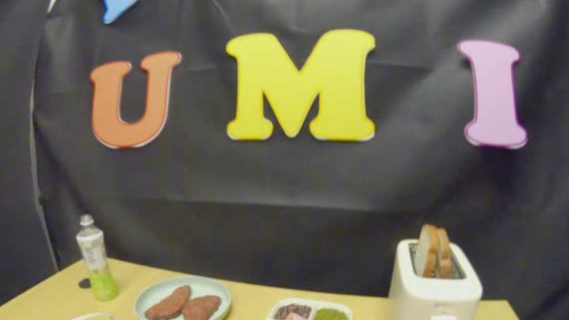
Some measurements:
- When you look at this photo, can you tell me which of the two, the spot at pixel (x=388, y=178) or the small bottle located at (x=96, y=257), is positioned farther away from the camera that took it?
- the spot at pixel (x=388, y=178)
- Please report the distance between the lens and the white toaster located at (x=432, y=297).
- 0.365 metres
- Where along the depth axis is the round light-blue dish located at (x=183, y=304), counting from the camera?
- 0.568 metres
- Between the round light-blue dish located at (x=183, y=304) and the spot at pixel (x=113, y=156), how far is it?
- 0.524 metres
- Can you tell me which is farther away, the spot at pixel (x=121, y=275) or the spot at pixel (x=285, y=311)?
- the spot at pixel (x=121, y=275)
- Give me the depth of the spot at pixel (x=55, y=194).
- 0.881 metres
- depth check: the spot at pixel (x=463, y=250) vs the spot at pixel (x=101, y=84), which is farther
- the spot at pixel (x=101, y=84)
